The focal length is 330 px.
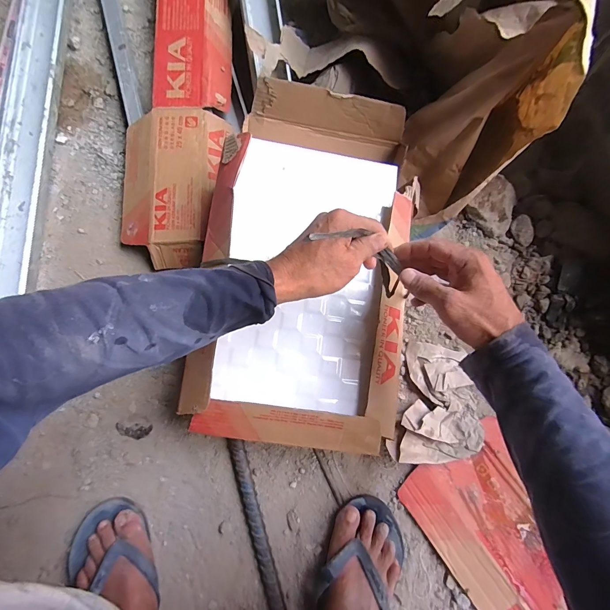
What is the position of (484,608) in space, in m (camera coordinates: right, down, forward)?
(0.259, 0.438, 0.472)

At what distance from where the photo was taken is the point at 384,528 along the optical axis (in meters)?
0.476

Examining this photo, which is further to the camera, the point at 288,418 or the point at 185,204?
the point at 185,204

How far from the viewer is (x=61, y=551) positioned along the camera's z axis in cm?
48.5

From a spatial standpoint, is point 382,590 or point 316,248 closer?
point 316,248

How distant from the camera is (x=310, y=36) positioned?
71.7 centimetres

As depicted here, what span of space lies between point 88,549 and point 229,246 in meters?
0.475

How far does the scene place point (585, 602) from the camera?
0.771ft

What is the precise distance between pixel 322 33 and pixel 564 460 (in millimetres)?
873

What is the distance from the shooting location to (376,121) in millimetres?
535

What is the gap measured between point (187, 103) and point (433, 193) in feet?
1.547

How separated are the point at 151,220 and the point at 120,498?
44.1 centimetres

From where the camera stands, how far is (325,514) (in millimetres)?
501

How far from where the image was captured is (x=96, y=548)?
46.3 centimetres

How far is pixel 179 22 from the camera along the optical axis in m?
0.635

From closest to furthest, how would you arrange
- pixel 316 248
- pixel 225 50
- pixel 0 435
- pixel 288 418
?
1. pixel 0 435
2. pixel 316 248
3. pixel 288 418
4. pixel 225 50

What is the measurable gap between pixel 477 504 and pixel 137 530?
19.81 inches

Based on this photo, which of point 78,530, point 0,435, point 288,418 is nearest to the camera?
point 0,435

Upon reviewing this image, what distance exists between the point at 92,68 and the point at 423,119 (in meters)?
0.701

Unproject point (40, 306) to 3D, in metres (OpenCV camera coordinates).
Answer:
(-0.172, 0.001, 0.213)

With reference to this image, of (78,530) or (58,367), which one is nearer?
(58,367)

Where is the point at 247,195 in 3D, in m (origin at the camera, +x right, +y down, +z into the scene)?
(-0.079, -0.152, 0.452)

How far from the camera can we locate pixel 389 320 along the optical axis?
1.514 feet
